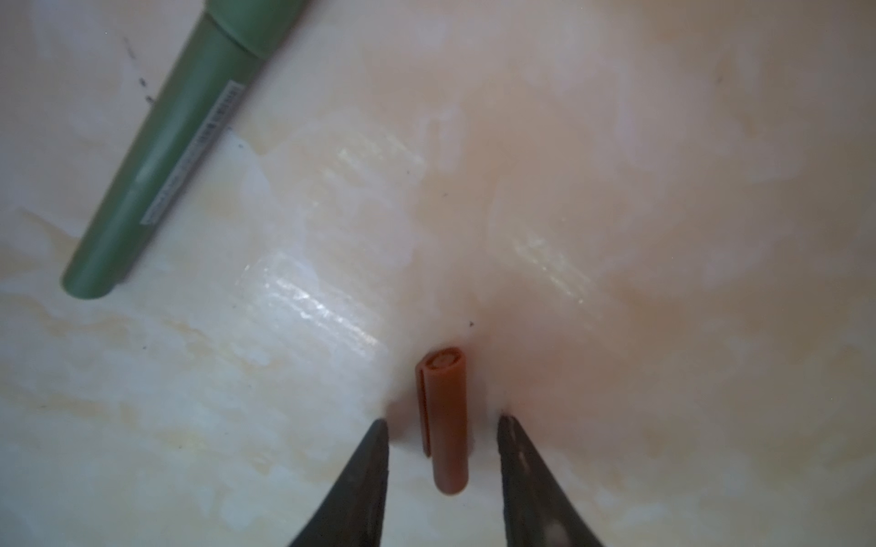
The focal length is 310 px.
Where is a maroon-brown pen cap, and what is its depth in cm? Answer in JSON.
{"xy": [443, 383], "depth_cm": 8.4}
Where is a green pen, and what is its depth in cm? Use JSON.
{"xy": [161, 156], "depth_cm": 7.3}
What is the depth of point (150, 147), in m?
0.072
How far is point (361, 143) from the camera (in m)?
0.078
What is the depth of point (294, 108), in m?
0.077
